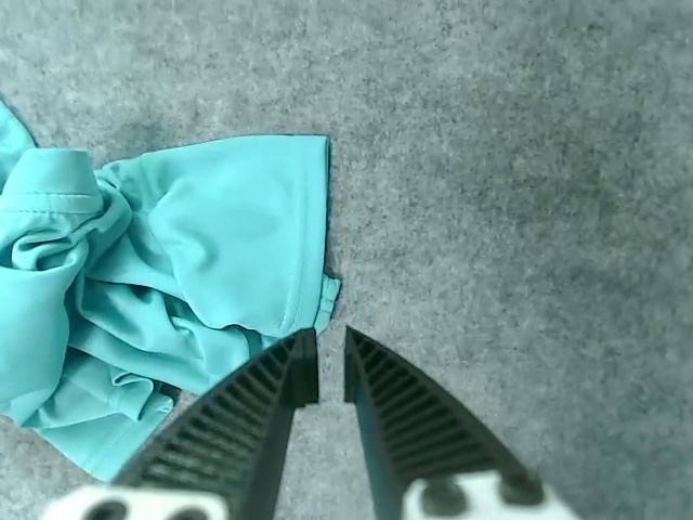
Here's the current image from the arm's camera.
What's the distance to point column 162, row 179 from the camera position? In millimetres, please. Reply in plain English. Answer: The estimated depth of point column 162, row 179 from the camera is 259 millimetres.
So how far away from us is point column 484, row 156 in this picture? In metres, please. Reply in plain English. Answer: The estimated depth of point column 484, row 156 from the camera is 0.251 metres.
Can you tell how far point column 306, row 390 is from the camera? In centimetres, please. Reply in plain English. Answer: The distance between the lens and point column 306, row 390 is 12.2 centimetres.
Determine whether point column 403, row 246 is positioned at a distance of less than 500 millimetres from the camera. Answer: yes
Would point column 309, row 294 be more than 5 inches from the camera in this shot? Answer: yes
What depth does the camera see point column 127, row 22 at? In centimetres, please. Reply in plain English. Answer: Relative to the camera, point column 127, row 22 sits at a depth of 26.0 centimetres.
